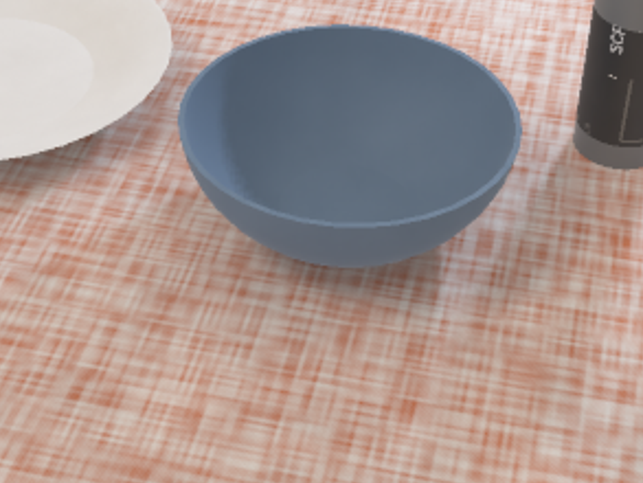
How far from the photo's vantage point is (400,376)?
67.6 centimetres

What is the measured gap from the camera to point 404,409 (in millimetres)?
661

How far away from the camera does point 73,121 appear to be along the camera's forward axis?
801 millimetres

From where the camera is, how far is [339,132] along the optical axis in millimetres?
796

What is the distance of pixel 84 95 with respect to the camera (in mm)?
830

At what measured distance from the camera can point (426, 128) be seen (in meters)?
0.786

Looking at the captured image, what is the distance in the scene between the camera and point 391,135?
2.602 feet

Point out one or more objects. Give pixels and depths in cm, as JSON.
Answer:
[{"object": "bottle", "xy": [637, 36], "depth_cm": 74.1}, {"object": "bowl", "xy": [350, 141], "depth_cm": 79.5}]
